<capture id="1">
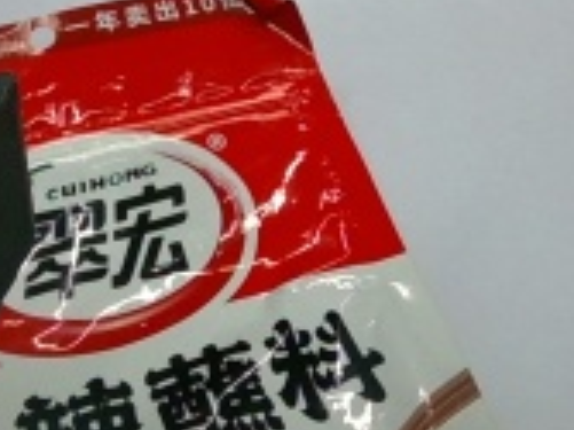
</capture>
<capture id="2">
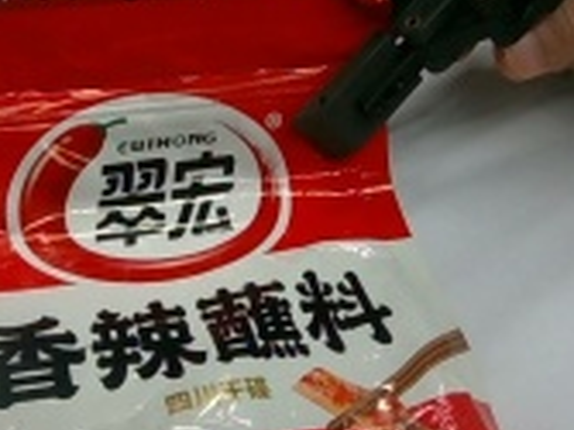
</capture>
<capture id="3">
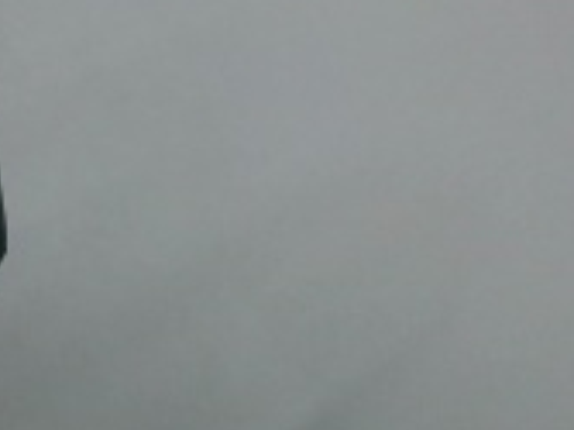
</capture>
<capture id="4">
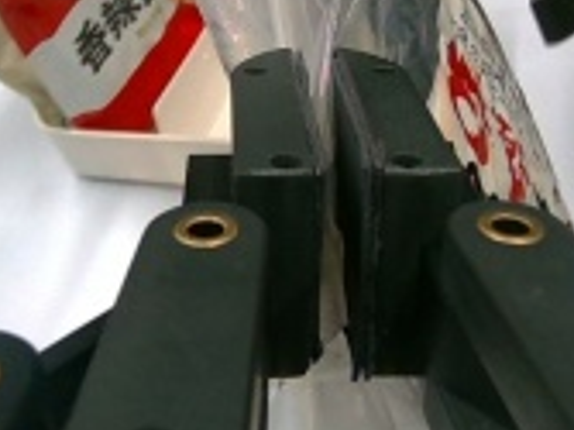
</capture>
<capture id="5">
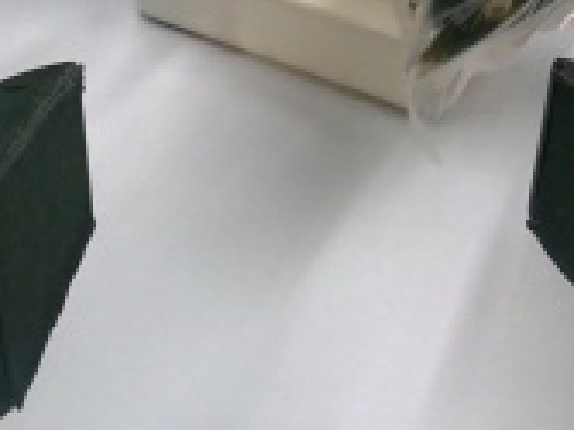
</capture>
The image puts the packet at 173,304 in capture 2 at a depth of 20.6 cm.
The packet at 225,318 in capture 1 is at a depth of 18.5 cm.
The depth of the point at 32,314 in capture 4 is 40.7 cm.
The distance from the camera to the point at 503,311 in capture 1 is 20.0 cm.
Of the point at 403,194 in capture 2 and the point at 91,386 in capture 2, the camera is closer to the point at 91,386 in capture 2.
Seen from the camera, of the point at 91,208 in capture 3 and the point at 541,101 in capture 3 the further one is the point at 541,101 in capture 3.
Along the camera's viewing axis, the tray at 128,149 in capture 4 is 42.7 cm out.
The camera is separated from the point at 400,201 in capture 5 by 38.0 cm.
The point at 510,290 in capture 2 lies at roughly 23.7 cm from the camera.
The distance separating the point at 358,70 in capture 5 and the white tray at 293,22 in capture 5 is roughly 4.6 cm.
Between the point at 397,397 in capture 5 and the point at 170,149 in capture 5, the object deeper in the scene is the point at 170,149 in capture 5.
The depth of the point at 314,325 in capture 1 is 18.6 cm.
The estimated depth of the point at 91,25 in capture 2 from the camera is 22.0 cm.
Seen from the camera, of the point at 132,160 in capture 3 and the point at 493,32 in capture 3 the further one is the point at 493,32 in capture 3.
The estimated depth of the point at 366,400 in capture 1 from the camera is 17.3 cm.
